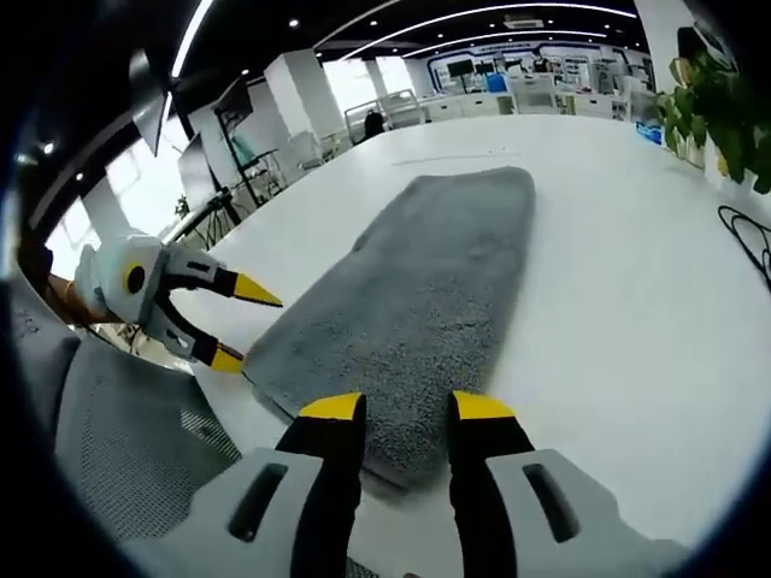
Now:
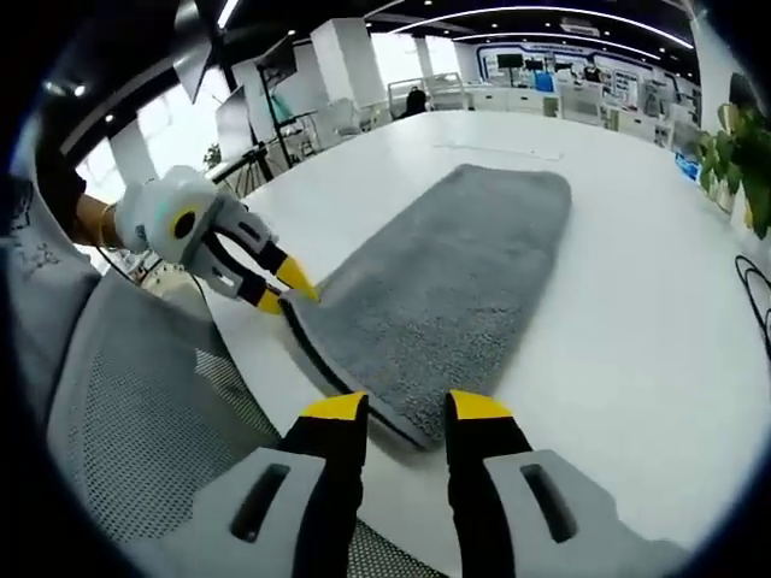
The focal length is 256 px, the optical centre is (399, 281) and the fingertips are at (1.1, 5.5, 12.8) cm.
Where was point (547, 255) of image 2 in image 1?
[515, 253]
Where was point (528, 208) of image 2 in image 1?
[490, 208]
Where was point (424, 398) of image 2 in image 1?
[392, 434]
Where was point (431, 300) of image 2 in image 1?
[394, 325]
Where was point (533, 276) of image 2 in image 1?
[501, 279]
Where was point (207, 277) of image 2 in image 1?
[164, 339]
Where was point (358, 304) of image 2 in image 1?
[319, 341]
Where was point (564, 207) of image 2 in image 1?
[528, 199]
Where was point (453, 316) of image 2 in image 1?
[417, 339]
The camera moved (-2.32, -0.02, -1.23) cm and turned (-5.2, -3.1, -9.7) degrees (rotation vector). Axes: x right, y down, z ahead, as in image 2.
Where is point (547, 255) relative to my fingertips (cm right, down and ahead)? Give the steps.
In image 1: (515, 253)
Lens distortion: too large to triangulate
Estimated depth: about 20.5 cm
Right of the camera: about 13.6 cm
Down from the camera: about -2.4 cm
Offset = (right, down, depth) - fingertips = (13.6, -2.4, 20.5) - (1.1, 5.5, 12.8) = (12.5, -7.9, 7.7) cm
Between the fingers? no
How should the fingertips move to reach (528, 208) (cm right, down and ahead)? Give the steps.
In image 1: (490, 208)
Lens distortion: too large to triangulate
Estimated depth: about 25.0 cm
Right of the camera: about 14.3 cm
Down from the camera: about -8.1 cm
Offset = (right, down, depth) - fingertips = (14.3, -8.1, 25.0) - (1.1, 5.5, 12.8) = (13.2, -13.6, 12.2) cm
Between the fingers? no
